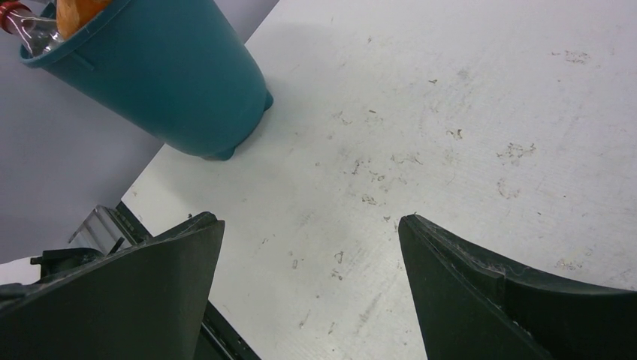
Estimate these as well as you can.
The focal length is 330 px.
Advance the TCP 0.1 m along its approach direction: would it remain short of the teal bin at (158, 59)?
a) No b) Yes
b
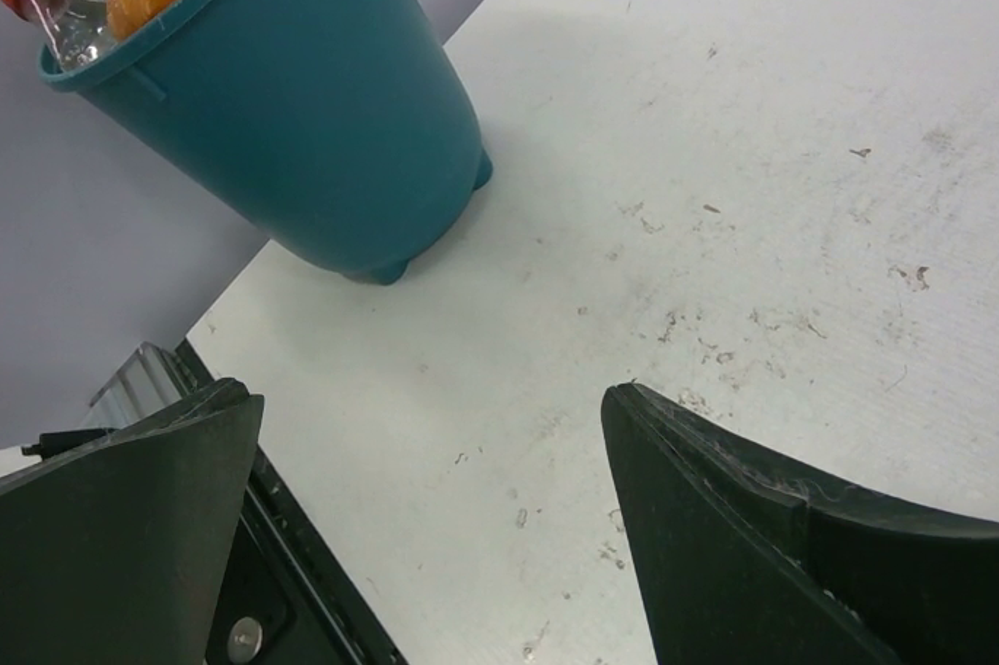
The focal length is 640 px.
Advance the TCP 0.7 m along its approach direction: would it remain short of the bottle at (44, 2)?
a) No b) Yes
a
